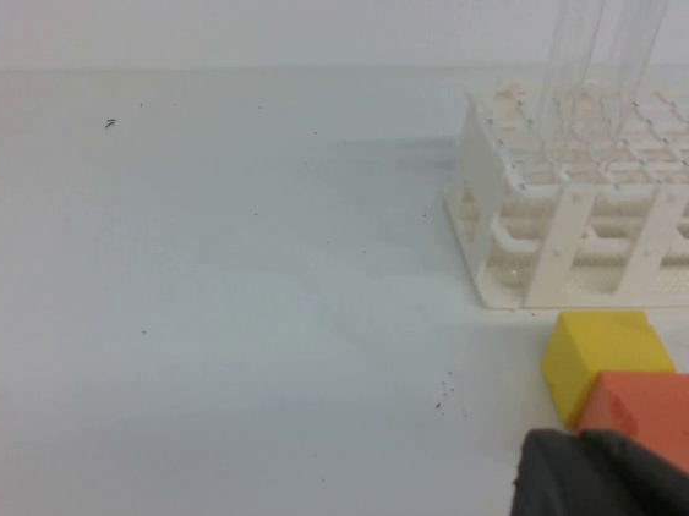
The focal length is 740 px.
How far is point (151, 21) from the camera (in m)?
0.543
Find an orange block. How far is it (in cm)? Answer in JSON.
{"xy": [644, 406], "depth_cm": 25.2}
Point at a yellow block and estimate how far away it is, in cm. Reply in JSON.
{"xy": [592, 342], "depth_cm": 28.3}
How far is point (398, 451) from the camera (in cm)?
27.9
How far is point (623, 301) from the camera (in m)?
0.348
